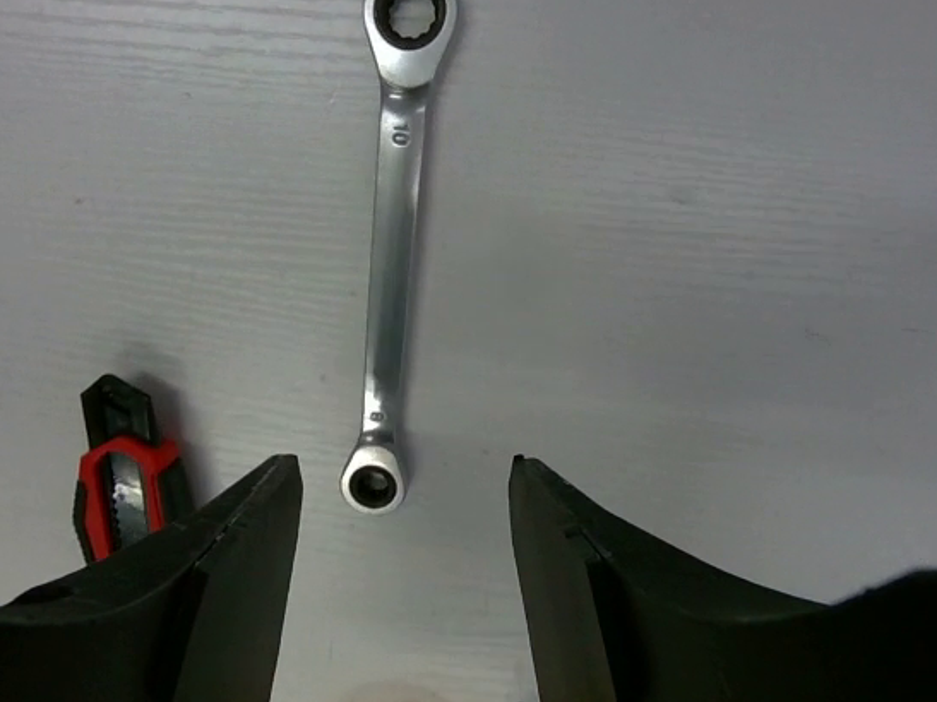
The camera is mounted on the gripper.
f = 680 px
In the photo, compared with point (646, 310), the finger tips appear lower.
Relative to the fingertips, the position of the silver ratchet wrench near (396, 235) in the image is higher.
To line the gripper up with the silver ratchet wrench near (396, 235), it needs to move 2 mm to the left.
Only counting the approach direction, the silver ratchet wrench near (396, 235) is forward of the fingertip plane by 55 mm.
